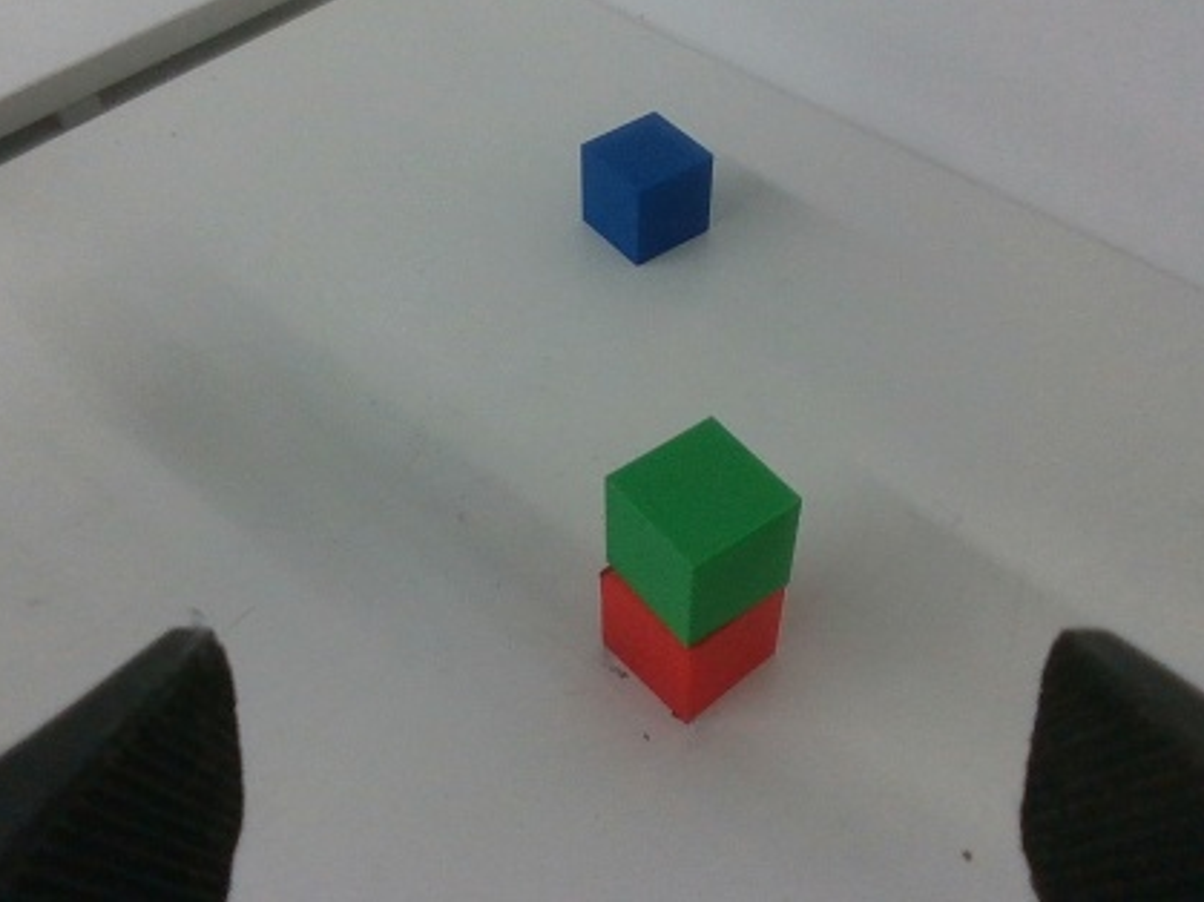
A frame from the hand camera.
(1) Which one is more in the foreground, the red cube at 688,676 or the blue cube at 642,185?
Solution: The red cube.
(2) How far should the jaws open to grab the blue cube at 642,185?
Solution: 7.7 cm.
